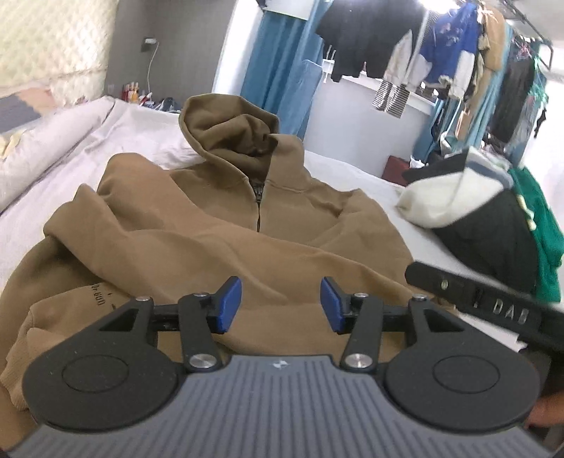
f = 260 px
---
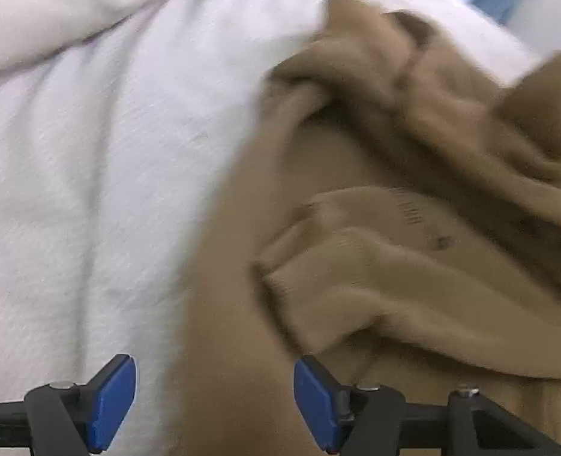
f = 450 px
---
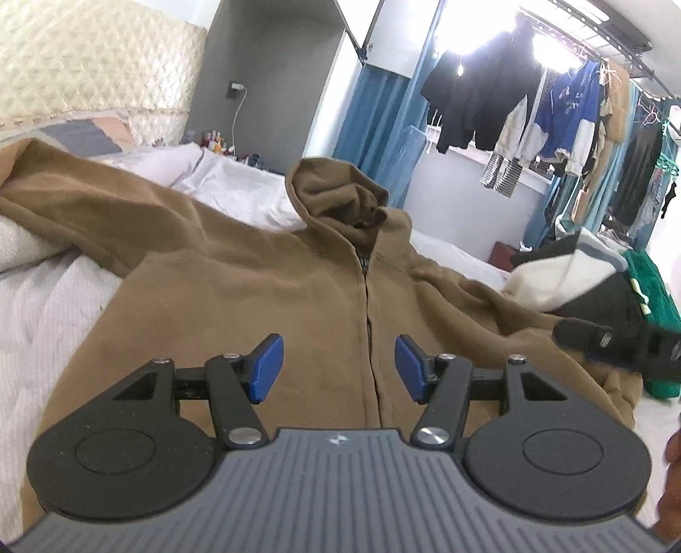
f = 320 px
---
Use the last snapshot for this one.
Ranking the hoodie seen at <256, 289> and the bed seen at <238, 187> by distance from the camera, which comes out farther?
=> The bed
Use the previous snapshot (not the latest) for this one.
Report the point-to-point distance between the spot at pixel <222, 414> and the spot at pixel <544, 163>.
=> 0.295 meters
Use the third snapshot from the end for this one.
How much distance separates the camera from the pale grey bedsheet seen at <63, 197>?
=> 0.334 meters
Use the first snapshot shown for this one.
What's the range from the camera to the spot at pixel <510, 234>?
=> 0.446 meters
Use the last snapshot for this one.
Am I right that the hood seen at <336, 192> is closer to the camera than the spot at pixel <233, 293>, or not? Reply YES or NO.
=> NO
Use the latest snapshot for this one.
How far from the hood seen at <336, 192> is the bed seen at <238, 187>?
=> 0.307 meters
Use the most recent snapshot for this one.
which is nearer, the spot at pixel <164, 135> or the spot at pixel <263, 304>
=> The spot at pixel <263, 304>
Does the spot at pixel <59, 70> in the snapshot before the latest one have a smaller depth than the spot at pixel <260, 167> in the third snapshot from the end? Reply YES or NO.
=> YES
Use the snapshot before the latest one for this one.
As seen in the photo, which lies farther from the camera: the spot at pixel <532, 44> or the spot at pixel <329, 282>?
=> The spot at pixel <532, 44>
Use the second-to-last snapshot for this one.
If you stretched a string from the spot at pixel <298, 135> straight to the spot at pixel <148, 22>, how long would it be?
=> 0.191 meters
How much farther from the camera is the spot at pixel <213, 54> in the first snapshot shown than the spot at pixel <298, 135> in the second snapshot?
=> 0.846 meters
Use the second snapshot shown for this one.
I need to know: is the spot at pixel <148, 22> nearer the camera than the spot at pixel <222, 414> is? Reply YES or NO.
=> NO
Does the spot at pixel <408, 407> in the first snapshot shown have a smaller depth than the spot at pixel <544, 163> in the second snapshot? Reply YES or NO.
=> YES
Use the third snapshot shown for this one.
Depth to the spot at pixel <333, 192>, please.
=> 0.638 meters
